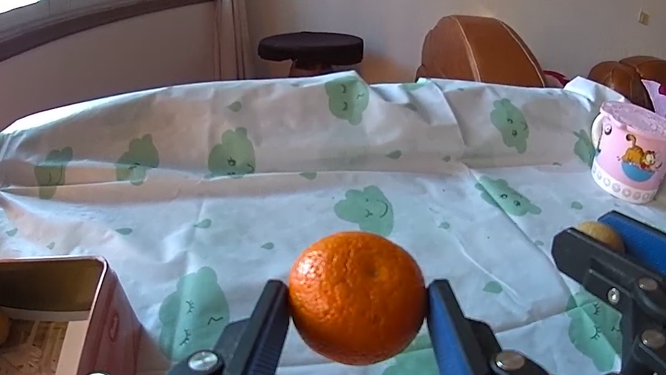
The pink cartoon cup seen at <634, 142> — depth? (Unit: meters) Approximately 0.294 meters.
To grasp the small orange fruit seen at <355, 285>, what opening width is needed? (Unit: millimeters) Somewhere near 41 millimeters.
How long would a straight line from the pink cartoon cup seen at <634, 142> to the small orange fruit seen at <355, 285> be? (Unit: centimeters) They're about 34.2 centimeters apart.
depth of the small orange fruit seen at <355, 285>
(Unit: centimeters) 10.7 centimeters, roughly.
